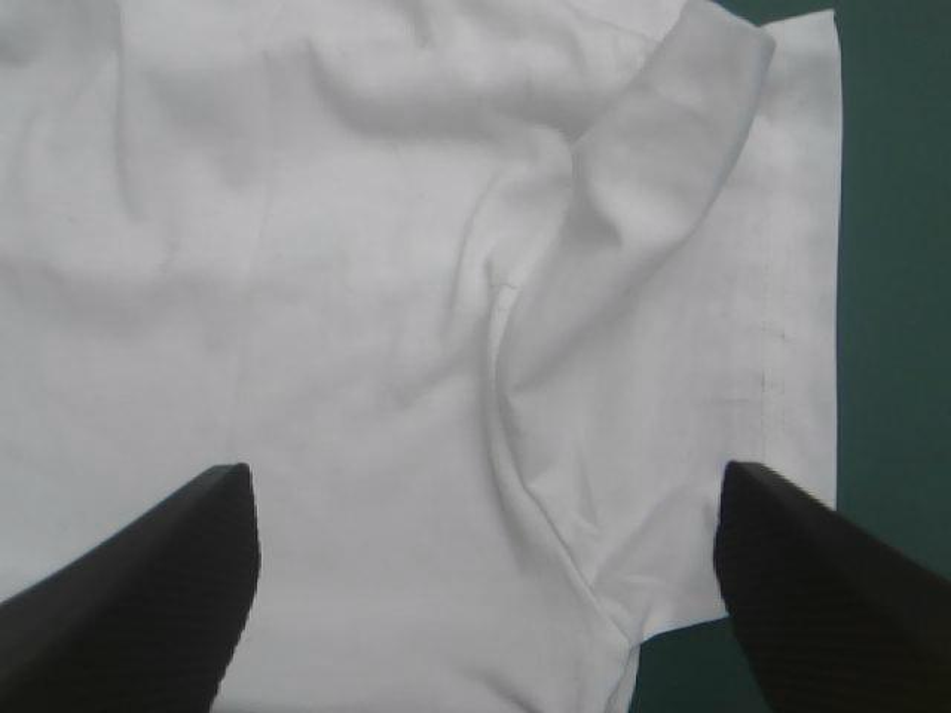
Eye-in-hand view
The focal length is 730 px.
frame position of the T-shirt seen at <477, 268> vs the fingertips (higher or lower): higher
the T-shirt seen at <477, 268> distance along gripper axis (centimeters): 14.7
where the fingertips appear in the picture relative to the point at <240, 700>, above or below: above
